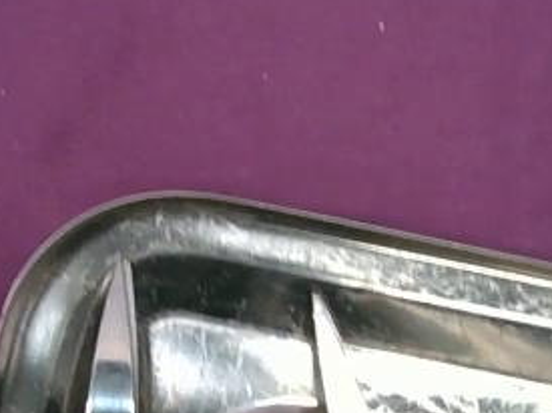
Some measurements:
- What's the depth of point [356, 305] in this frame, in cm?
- That's 15.6 centimeters.
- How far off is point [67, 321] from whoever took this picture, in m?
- Roughly 0.147 meters.
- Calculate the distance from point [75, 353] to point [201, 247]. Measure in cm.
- The distance is about 3.2 centimeters.
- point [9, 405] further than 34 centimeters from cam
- No.
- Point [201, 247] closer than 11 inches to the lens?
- Yes.
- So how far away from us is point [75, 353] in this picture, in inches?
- 5.7 inches from the camera.
